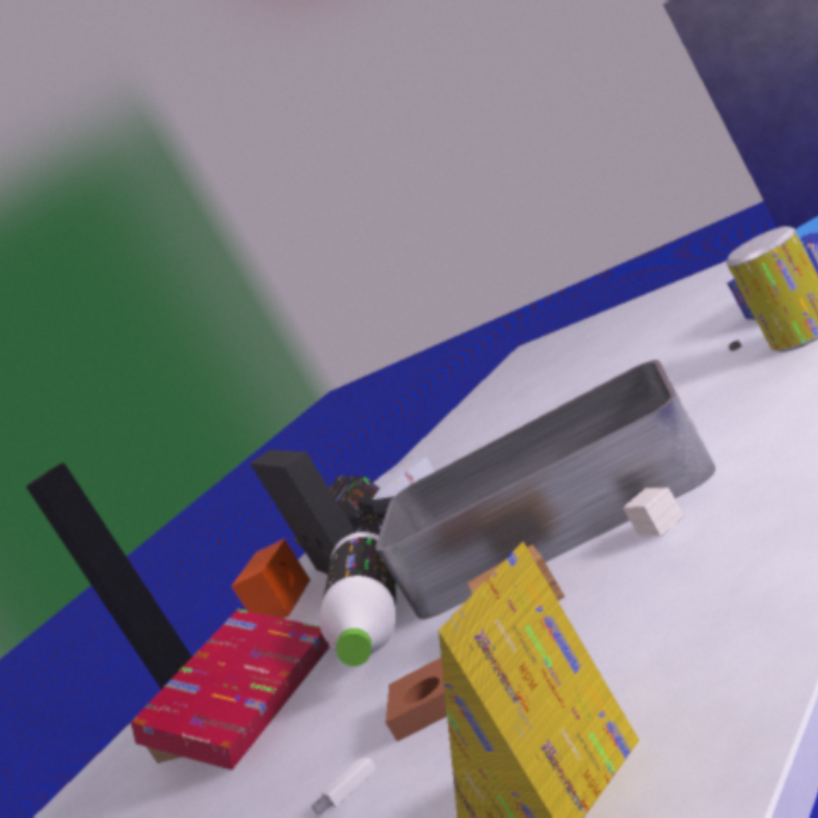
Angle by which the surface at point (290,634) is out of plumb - 62°
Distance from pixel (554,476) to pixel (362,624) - 21.1 cm
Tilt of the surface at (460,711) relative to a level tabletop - 90°
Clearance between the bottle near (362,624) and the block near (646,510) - 22.9 cm
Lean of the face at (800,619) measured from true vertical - 90°
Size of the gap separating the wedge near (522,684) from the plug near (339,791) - 13.4 cm
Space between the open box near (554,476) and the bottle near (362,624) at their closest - 0.8 cm
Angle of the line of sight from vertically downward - 80°
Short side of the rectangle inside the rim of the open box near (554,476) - 16.7 cm
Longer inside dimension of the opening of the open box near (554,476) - 29.4 cm
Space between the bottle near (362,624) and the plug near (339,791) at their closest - 14.5 cm
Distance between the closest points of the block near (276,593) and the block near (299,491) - 1.5 cm
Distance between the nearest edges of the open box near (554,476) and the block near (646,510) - 2.4 cm
